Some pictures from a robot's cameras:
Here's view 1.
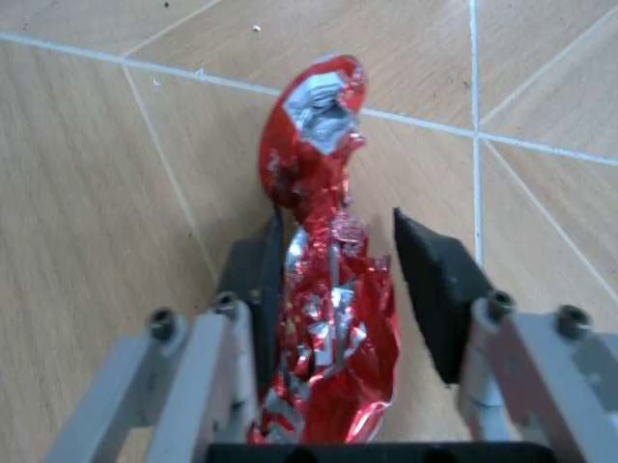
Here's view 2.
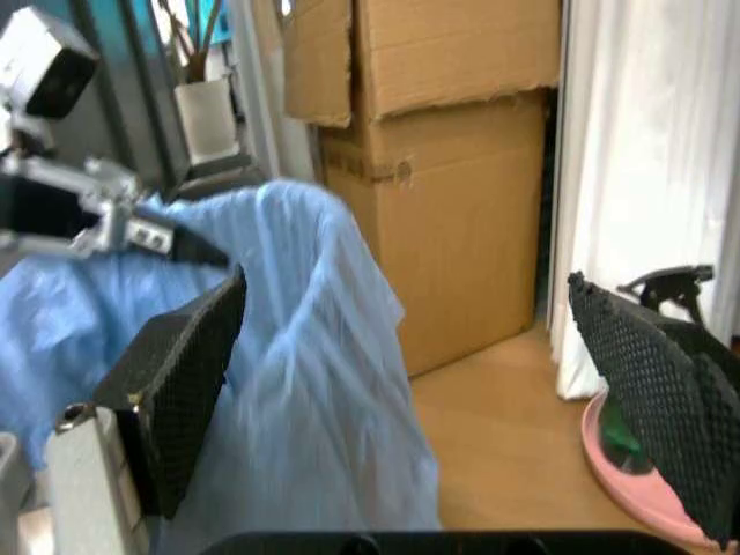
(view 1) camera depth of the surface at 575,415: 2.3 inches
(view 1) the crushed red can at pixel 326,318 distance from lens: 4.7 inches
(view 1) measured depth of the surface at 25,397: 5.6 inches
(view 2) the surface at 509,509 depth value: 21.0 inches
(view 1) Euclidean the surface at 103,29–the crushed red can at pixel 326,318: 8.2 inches
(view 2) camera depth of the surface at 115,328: 9.7 inches
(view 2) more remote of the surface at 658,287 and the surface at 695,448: the surface at 658,287
